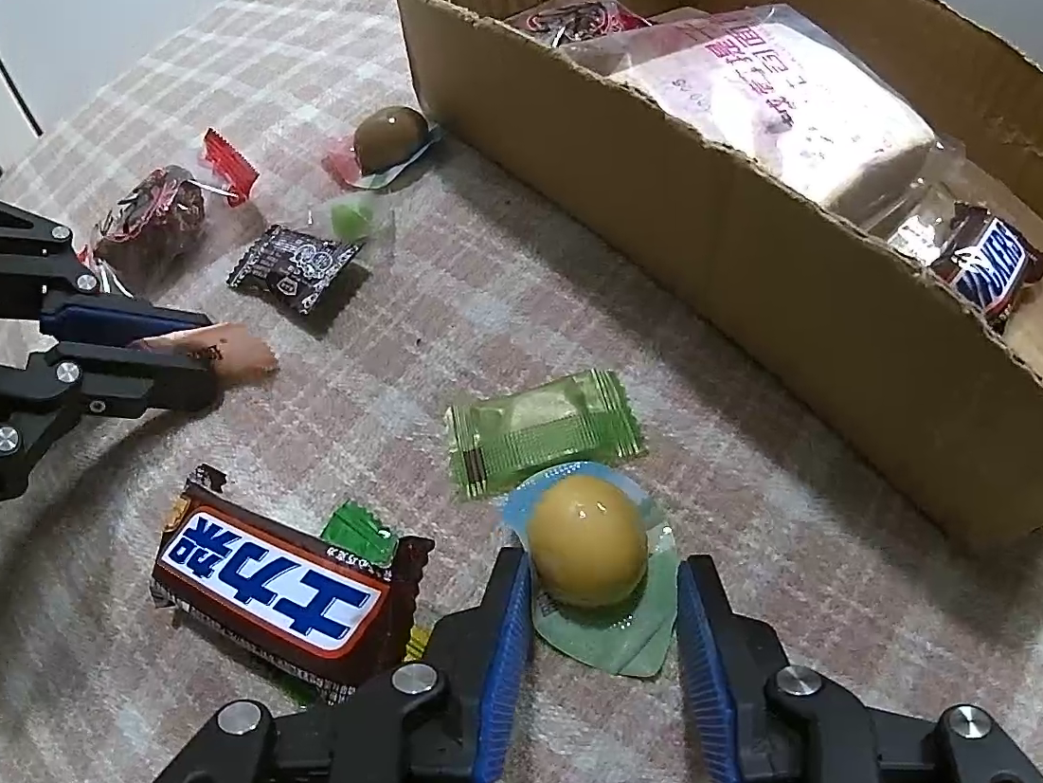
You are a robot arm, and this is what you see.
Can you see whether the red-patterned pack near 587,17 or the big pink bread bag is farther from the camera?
red-patterned pack

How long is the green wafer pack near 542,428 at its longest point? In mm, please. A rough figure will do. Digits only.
47

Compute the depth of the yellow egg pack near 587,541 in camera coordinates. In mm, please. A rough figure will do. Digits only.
114

